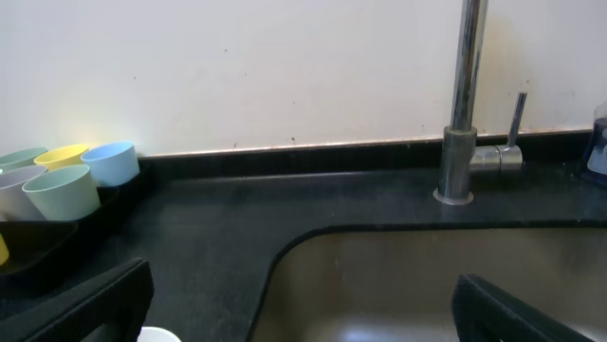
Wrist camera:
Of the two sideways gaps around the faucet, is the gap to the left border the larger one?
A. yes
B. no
A
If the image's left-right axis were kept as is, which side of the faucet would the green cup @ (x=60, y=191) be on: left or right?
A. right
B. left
B
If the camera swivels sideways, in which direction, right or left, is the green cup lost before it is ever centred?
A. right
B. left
A
